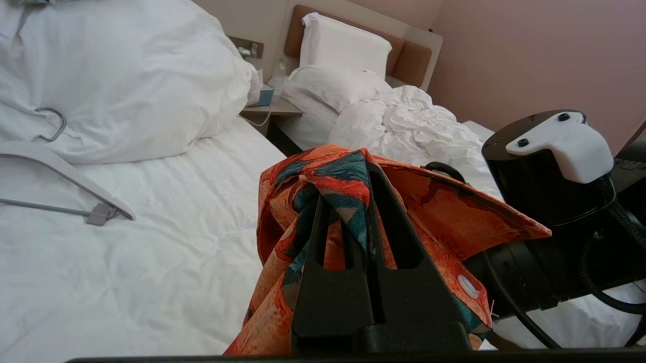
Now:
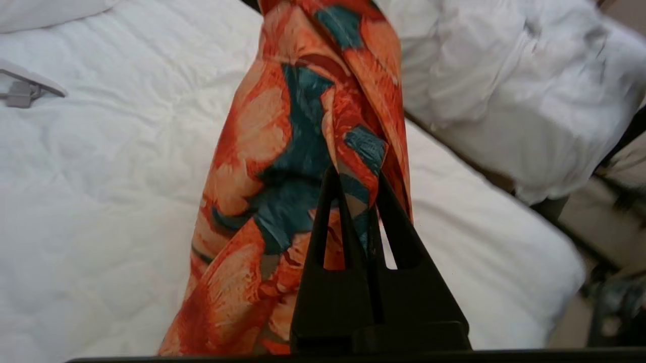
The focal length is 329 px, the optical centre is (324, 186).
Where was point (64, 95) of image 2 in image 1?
[133, 218]
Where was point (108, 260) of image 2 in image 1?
out of view
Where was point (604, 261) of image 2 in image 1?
out of view
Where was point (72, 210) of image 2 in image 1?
[112, 329]
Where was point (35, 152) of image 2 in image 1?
[96, 267]
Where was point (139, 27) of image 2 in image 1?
[203, 169]
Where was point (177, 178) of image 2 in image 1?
[211, 310]
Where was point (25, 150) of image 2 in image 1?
[88, 264]
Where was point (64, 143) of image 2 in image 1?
[122, 262]
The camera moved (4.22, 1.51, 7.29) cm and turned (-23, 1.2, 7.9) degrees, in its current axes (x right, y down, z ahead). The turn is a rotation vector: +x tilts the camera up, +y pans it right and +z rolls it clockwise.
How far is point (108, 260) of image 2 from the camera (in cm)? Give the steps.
Same point in image 1: out of view, so can't triangulate
Depth by eye ≈ 40.5 cm
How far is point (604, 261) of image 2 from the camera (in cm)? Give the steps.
Same point in image 1: out of view, so can't triangulate
Depth by eye ≈ 126.7 cm
